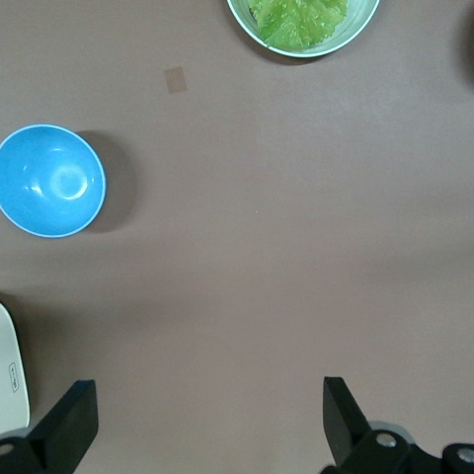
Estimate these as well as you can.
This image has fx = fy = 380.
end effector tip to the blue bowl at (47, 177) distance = 43.1 cm
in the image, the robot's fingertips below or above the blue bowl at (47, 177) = below
